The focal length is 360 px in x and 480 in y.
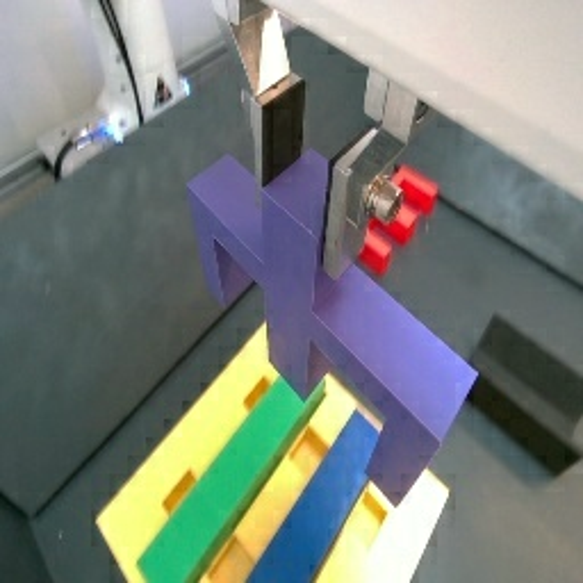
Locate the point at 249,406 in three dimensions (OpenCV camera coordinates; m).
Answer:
(-0.038, 0.092, 0.389)

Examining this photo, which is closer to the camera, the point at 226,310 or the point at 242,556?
the point at 242,556

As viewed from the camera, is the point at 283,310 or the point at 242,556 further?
the point at 242,556

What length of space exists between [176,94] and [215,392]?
0.395 metres

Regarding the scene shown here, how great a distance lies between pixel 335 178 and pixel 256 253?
7.3 centimetres

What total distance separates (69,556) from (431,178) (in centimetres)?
63.3

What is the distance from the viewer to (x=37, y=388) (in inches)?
14.51

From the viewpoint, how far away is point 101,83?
765mm

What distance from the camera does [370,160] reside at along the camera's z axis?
115mm

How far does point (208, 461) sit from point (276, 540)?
0.305 feet

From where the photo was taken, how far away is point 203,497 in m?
0.302

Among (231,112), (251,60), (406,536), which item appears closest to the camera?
(251,60)

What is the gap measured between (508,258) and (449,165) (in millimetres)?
146

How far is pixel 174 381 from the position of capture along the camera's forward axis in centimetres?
44.6

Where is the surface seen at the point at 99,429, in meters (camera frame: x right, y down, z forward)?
(-0.209, 0.114, 0.399)

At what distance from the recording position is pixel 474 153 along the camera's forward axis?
0.566 meters

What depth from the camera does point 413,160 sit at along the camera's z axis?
0.622m

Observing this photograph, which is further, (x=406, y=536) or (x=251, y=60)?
(x=406, y=536)

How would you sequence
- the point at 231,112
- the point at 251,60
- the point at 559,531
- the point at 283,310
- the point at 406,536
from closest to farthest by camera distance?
the point at 251,60
the point at 283,310
the point at 406,536
the point at 559,531
the point at 231,112

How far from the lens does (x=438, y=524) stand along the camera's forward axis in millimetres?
362

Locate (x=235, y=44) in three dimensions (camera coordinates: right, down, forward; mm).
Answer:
(-17, -64, 121)

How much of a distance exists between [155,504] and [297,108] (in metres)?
0.298

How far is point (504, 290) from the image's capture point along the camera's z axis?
1.664 ft
